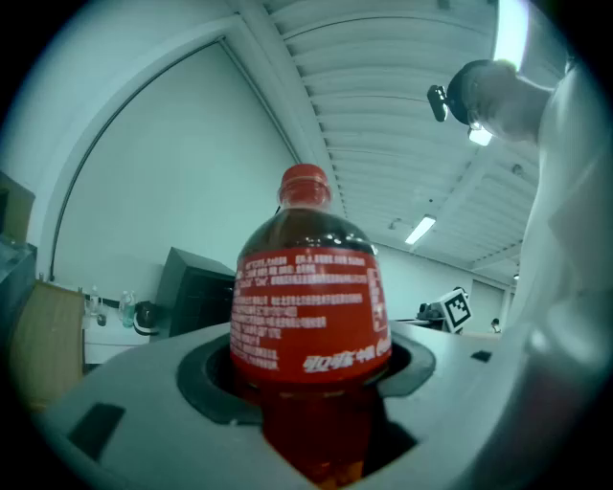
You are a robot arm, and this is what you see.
How far is the surface at 227,297 from where the picture was taken? Use m. roughly 0.82 m
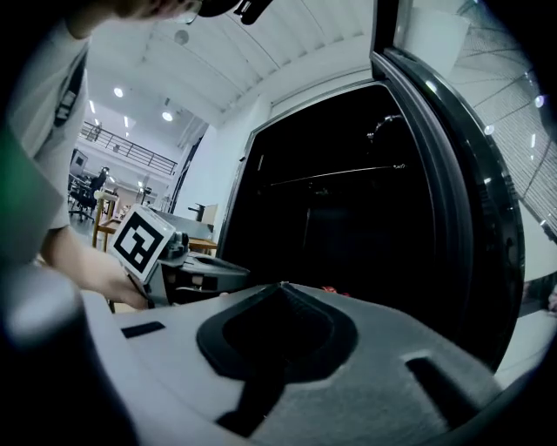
How far is the surface at 286,104 from where the picture was taken? Use m. roughly 1.29 m
